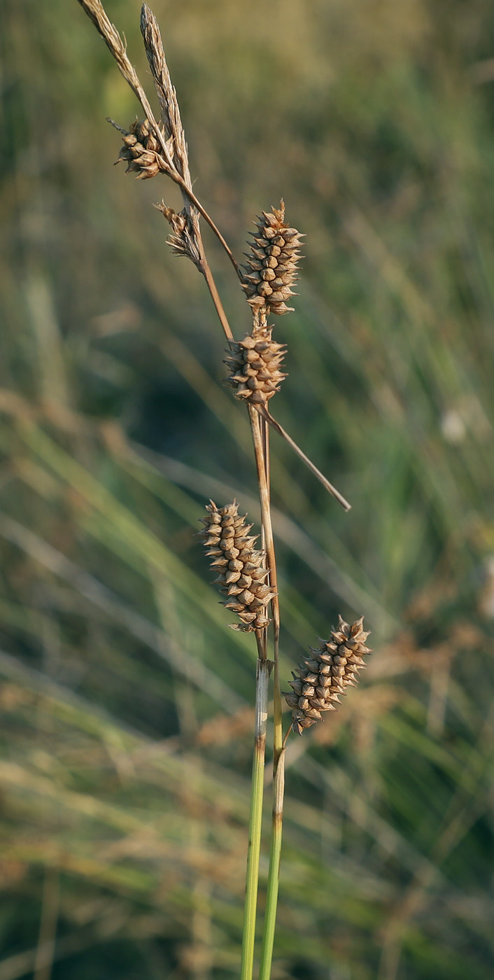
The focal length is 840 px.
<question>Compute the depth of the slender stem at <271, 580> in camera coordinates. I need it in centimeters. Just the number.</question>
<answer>11.6</answer>
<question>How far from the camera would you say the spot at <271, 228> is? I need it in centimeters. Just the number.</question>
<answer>10.8</answer>
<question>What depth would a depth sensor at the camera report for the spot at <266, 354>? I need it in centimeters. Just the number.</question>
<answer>10.5</answer>
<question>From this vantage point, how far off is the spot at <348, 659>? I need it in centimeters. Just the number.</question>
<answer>11.0</answer>
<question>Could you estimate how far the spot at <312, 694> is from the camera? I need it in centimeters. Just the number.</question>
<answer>11.0</answer>
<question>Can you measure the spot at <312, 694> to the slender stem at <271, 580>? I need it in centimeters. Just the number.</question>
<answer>1.6</answer>
